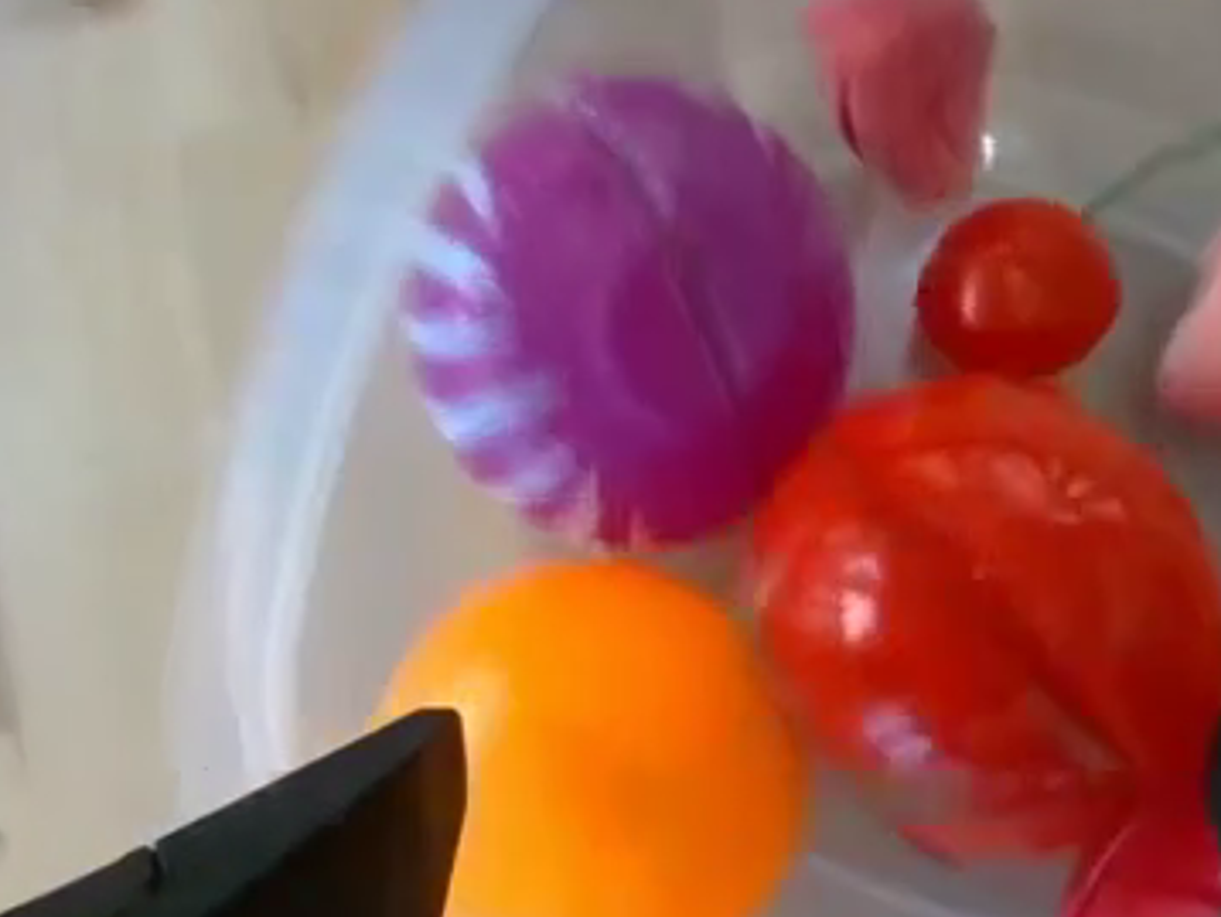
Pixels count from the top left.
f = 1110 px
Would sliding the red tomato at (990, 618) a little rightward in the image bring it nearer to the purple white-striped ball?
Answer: no
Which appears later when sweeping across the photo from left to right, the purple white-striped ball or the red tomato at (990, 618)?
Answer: the red tomato
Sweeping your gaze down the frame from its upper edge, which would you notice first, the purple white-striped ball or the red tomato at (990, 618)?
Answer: the purple white-striped ball
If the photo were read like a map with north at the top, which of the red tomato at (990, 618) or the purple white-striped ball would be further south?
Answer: the red tomato
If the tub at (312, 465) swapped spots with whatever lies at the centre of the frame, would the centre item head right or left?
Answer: left
